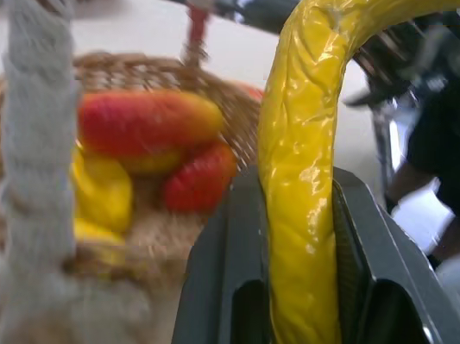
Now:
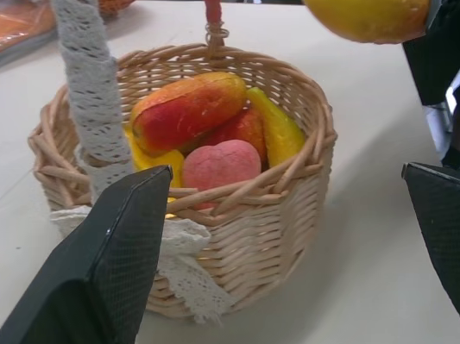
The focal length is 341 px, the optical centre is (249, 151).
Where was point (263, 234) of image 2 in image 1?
hidden
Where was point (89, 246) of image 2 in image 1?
on the gripper
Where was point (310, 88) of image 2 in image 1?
hidden
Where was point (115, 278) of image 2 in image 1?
on the gripper
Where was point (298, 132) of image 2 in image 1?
hidden
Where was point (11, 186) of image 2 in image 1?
out of view
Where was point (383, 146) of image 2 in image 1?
hidden
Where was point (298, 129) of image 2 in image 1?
hidden
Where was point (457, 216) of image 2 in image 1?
on the gripper
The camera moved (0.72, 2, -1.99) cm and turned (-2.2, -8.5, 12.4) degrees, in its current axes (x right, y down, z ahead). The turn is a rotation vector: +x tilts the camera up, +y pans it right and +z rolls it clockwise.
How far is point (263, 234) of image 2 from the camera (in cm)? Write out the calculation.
In image 1: hidden, so can't triangulate
Depth by eye ≈ 17.3 cm
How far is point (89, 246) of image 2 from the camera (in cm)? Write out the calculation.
In image 1: it moves with the camera, so can't triangulate
Depth by eye ≈ 6.0 cm
